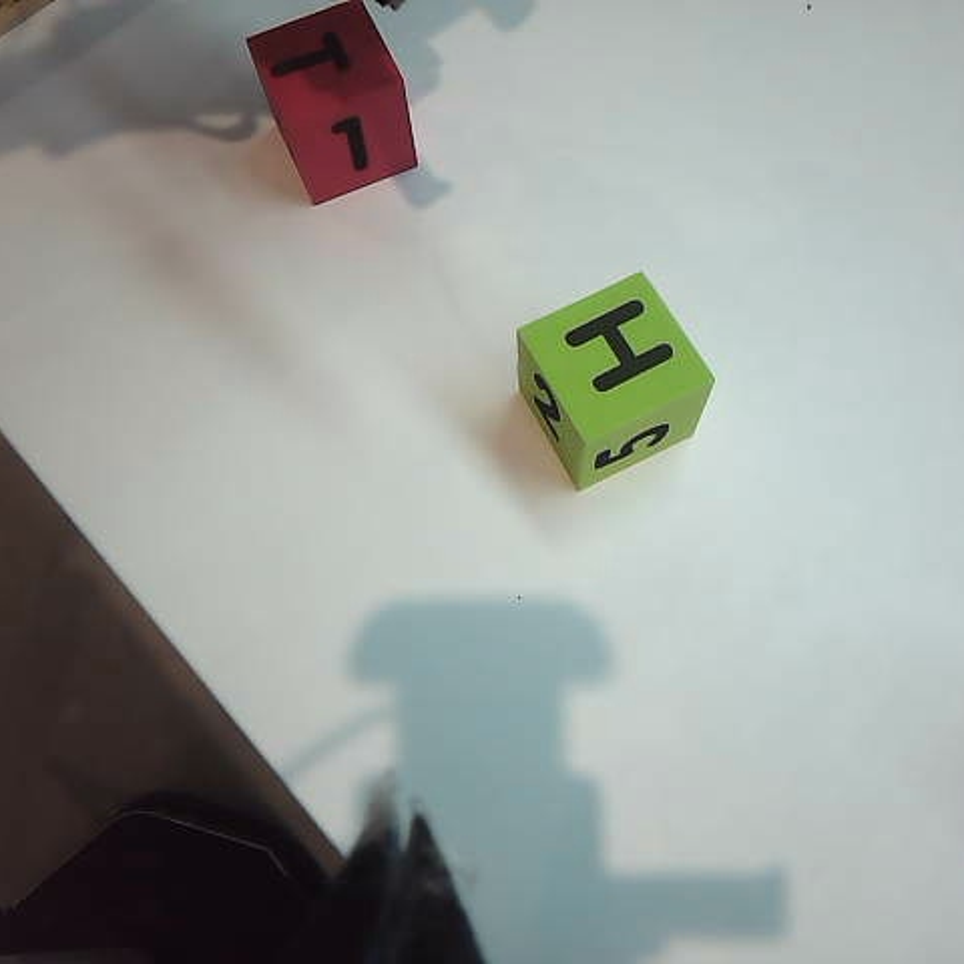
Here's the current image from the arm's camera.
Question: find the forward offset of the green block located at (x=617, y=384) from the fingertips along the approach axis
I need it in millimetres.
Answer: 223 millimetres

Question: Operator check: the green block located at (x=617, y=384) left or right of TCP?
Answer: right

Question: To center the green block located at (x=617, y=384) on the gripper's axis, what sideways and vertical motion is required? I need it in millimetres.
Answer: 49 millimetres to the right; 54 millimetres down

